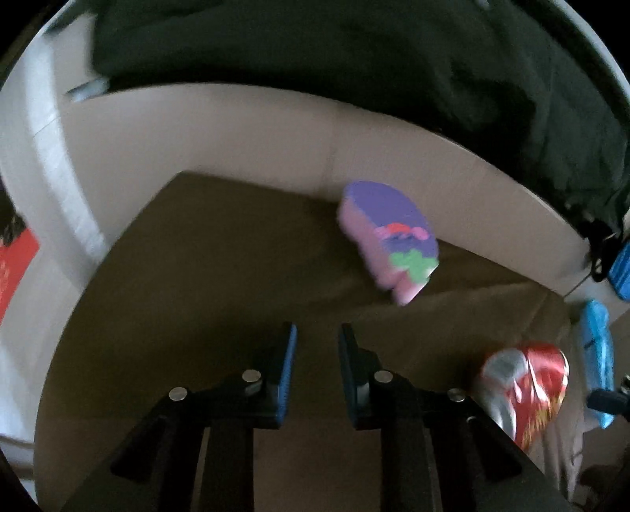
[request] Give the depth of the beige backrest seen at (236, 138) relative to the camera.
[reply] 19.7 centimeters
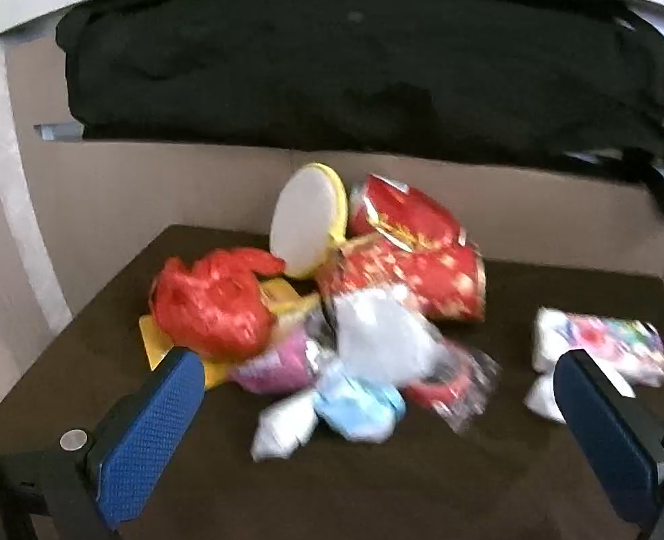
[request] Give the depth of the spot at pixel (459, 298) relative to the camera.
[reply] 29.9 centimeters
